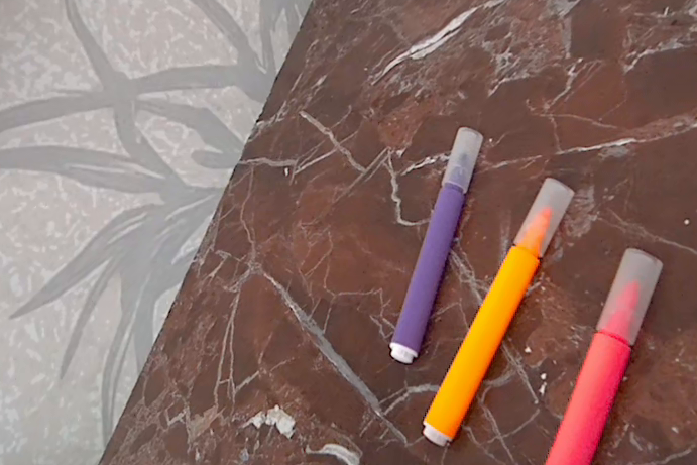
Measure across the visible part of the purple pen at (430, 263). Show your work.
True span ~ 13.7 cm
Edge pixels: (400, 361), (473, 130)
Apparent span = sqrt((473 - 400)**2 + (361 - 130)**2) = 242 px
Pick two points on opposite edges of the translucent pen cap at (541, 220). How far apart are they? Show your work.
True span ~ 3.6 cm
Edge pixels: (528, 248), (561, 182)
Apparent span = sqrt((561 - 528)**2 + (248 - 182)**2) = 74 px
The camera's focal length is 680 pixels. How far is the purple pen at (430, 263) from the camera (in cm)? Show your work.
Distance from the camera = focal length * true span / apparent span = 680 * 13.7 / 242 = 38.5 cm
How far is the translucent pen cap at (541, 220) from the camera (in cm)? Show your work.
Distance from the camera = focal length * true span / apparent span = 680 * 3.6 / 74 = 33.1 cm
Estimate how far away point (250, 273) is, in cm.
55.6
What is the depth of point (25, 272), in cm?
63.2
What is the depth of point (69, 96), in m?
0.652
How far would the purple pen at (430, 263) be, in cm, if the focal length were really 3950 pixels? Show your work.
Distance from the camera = focal length * true span / apparent span = 3950 * 13.7 / 242 = 223.6 cm
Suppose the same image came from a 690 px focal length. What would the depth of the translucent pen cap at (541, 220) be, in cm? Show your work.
Distance from the camera = focal length * true span / apparent span = 690 * 3.6 / 74 = 33.6 cm
